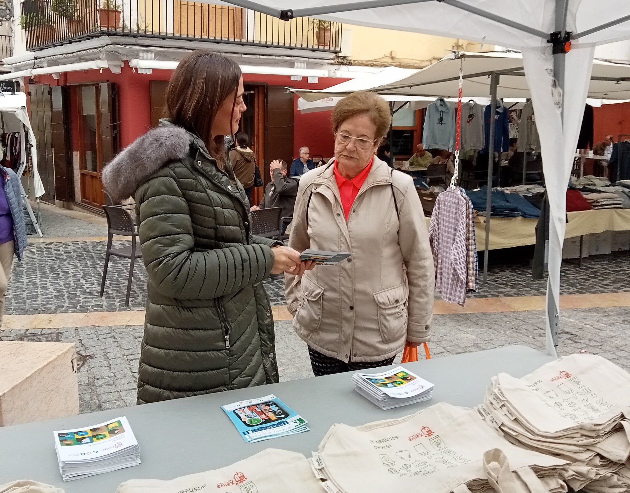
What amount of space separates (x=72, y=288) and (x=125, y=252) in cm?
131

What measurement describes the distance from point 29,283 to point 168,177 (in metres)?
6.55

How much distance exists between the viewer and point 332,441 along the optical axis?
161 centimetres

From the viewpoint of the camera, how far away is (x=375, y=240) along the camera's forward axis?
8.39ft

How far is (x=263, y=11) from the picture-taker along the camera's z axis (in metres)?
2.50

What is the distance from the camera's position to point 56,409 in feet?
10.6

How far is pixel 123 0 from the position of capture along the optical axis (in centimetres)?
1272

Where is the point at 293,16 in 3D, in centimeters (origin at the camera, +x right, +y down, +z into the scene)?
(-9, -98, 251)

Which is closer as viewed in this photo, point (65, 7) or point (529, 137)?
point (529, 137)

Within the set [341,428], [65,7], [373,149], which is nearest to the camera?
[341,428]

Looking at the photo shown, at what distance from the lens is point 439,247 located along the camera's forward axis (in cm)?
589

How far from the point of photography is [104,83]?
1291 centimetres

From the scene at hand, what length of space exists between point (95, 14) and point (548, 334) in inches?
502

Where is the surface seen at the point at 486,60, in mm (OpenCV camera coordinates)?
(1897, -2059, 6504)

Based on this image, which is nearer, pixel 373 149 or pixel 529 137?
pixel 373 149

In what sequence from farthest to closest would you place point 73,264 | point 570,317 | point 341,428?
point 73,264 → point 570,317 → point 341,428

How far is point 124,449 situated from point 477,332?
4.58 meters

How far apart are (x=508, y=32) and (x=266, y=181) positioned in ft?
38.1

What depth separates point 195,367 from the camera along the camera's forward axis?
198cm

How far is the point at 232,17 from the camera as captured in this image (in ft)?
46.4

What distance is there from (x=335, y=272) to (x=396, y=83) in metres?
6.20

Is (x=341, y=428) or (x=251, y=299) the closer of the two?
(x=341, y=428)

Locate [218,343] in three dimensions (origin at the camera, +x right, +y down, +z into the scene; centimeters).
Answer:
(-32, 32, 196)
